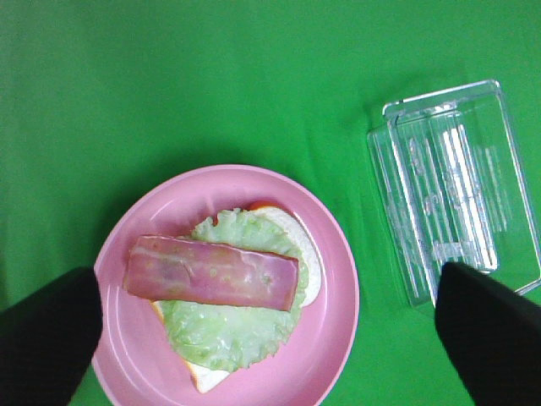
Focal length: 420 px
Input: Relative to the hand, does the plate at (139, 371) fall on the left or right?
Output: Left
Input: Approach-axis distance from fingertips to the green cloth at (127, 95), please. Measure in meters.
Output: Roughly 0.221 m
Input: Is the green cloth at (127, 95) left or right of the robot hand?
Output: Left
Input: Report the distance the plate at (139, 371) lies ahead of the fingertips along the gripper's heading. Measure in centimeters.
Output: Roughly 13.7 cm
